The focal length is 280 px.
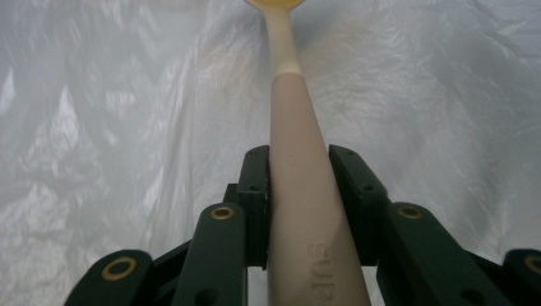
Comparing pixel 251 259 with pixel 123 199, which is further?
pixel 123 199

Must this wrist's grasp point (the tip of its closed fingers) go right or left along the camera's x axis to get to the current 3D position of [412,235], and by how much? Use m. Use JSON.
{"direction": "right", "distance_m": 0.022}

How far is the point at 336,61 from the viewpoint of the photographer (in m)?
0.215

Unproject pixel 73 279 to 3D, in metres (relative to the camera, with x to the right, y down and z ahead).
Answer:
(-0.099, 0.064, 0.137)

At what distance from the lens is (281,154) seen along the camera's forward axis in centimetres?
9.7

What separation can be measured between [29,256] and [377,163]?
19.8 cm

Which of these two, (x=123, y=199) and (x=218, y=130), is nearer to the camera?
(x=123, y=199)

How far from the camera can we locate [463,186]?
16.2cm

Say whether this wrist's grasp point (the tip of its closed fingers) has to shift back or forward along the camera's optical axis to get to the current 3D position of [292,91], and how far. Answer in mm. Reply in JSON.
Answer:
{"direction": "forward", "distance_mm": 29}

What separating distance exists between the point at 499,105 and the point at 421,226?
0.186 meters

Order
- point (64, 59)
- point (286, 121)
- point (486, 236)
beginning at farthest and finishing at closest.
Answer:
point (64, 59), point (486, 236), point (286, 121)

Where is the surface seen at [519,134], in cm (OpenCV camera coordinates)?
(16.4, -1.2, 18.1)

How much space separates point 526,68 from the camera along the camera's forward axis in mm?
211

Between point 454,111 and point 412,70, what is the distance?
4.4cm

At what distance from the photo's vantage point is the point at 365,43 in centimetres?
22.5

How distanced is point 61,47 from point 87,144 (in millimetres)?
105

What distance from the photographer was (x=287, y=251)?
0.069 metres

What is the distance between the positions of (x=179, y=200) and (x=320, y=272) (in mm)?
115

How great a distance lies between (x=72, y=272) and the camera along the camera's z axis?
0.139 metres

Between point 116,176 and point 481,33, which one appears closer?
point 116,176

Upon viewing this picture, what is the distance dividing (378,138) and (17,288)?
8.36 inches

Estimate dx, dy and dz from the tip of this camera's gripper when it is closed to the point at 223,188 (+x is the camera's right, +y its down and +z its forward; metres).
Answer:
(-0.037, 0.013, 0.049)

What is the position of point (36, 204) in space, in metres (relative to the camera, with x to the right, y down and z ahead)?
(-0.133, 0.029, 0.156)

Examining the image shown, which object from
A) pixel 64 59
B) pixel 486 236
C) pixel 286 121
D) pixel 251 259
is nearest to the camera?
pixel 251 259

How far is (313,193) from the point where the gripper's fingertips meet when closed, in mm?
32

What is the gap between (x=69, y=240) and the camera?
14.7 centimetres

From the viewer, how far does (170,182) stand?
164mm
